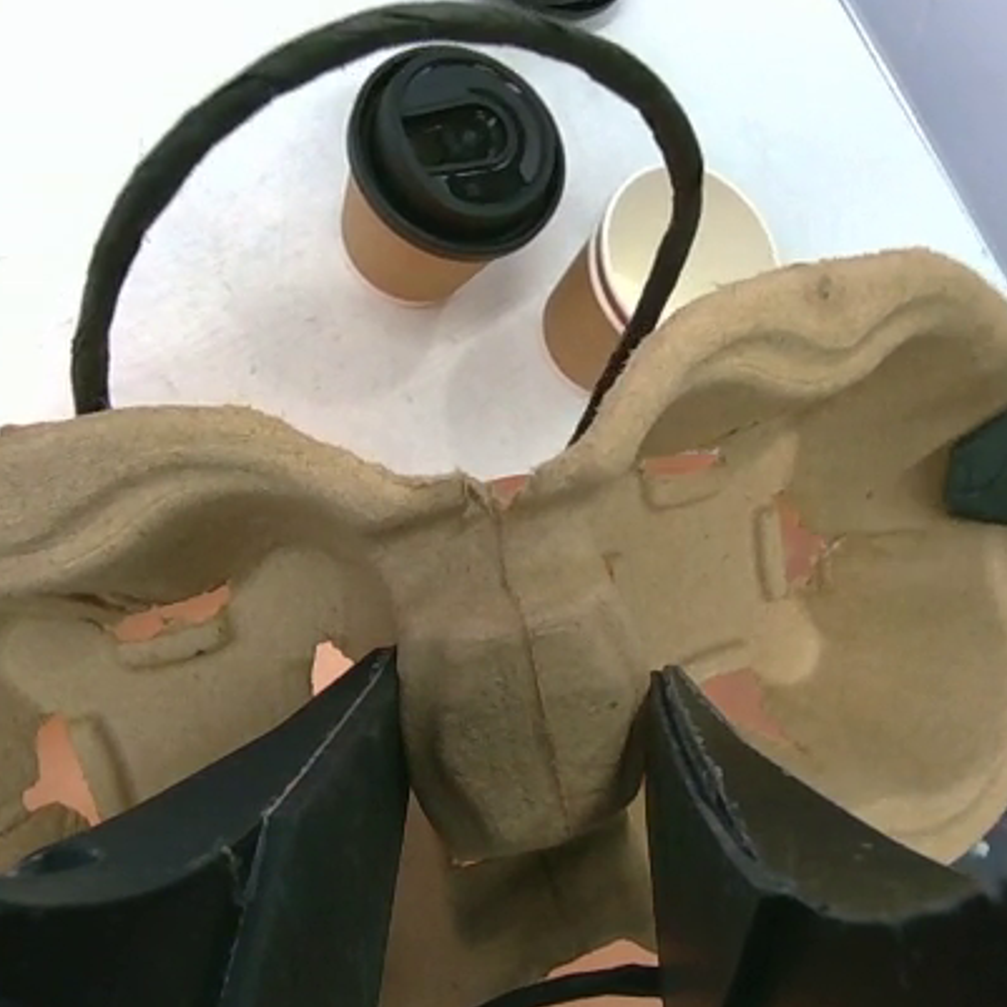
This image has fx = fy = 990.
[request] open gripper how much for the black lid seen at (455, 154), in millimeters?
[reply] 87
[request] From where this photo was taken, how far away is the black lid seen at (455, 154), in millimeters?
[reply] 381
